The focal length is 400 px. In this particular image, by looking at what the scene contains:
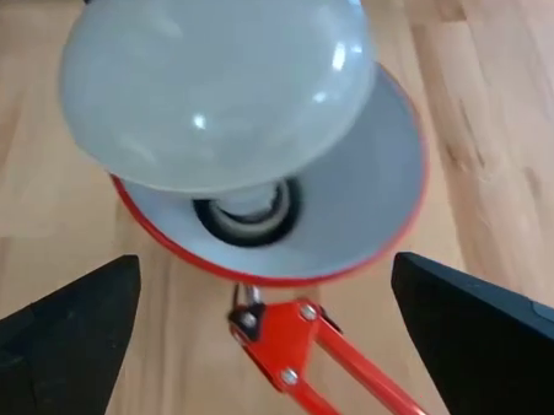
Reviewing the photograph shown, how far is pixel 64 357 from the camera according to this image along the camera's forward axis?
66 mm

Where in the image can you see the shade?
(367,219)

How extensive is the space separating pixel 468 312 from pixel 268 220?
0.124 m

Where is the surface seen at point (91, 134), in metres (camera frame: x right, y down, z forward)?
(-0.051, -0.020, 0.107)

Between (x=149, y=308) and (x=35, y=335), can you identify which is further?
(x=149, y=308)

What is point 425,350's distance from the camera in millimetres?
97

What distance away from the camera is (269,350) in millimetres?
179

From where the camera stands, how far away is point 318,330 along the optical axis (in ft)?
0.627

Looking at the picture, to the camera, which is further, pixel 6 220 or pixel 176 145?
pixel 6 220

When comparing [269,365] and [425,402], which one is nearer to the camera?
[269,365]

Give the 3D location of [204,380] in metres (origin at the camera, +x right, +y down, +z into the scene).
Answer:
(-0.043, 0.103, 0.235)

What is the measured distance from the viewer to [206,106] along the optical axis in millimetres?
105

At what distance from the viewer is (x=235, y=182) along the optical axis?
0.105 metres

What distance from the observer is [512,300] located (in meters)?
0.082

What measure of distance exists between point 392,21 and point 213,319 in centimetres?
28.1

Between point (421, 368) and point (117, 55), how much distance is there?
0.228 metres

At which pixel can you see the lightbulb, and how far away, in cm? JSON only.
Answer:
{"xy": [215, 86], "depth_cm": 10.6}

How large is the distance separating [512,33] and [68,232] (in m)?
0.378

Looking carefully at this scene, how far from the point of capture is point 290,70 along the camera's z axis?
10.7 centimetres
